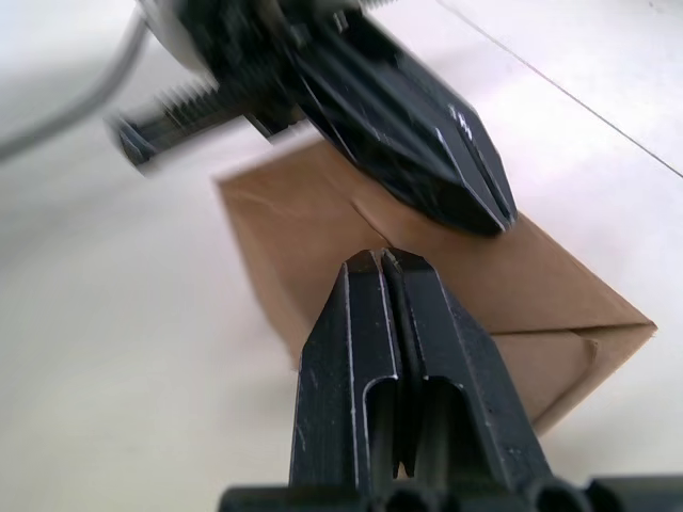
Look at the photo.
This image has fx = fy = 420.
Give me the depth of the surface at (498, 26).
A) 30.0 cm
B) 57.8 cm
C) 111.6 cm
A) 30.0 cm
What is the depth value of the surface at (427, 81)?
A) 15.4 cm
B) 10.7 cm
B) 10.7 cm
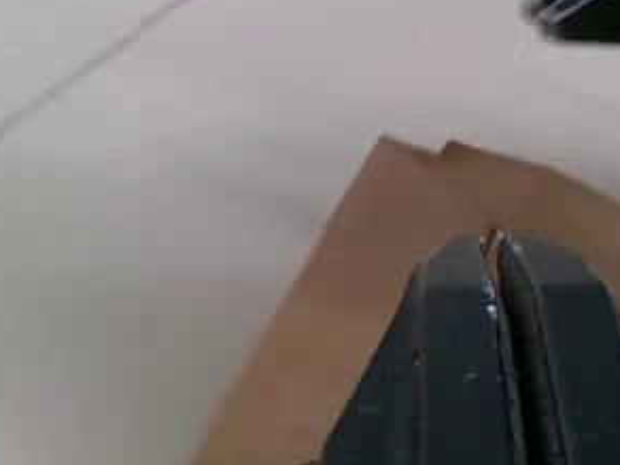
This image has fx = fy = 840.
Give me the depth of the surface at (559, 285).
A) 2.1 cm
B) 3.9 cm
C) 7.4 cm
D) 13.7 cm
C) 7.4 cm
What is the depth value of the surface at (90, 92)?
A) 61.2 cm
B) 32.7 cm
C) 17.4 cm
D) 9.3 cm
B) 32.7 cm
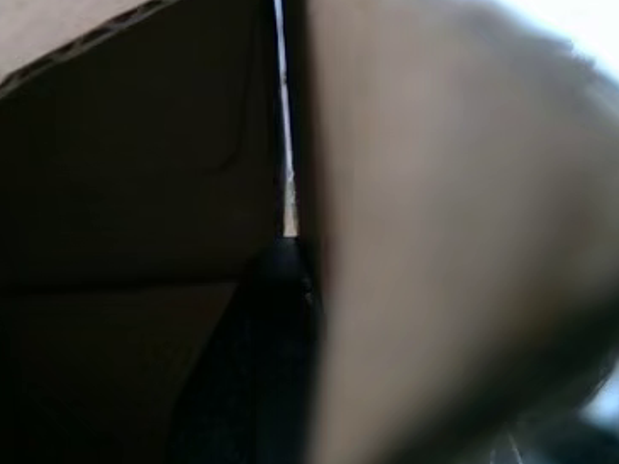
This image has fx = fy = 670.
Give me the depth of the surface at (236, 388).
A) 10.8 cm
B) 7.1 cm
B) 7.1 cm
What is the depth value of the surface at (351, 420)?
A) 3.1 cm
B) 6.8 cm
B) 6.8 cm
